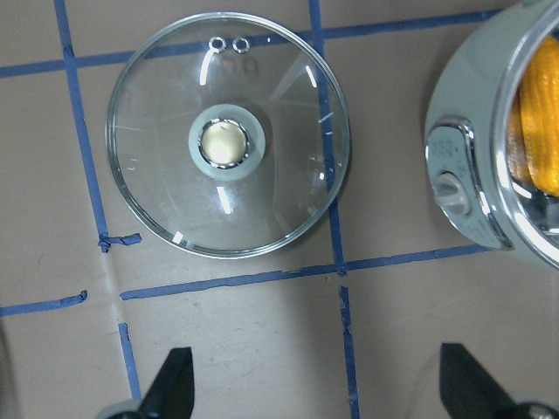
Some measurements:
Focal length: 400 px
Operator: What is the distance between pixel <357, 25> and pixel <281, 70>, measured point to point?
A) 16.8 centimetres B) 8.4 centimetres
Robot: B
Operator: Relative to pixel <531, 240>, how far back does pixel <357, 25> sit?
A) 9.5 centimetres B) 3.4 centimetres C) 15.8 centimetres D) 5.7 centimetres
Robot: A
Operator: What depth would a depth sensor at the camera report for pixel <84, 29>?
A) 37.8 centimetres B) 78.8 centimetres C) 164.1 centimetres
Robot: A
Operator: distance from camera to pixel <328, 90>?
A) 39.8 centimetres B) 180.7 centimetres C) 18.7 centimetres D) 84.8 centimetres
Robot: A
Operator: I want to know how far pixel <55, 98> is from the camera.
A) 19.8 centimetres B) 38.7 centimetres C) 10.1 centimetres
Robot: B
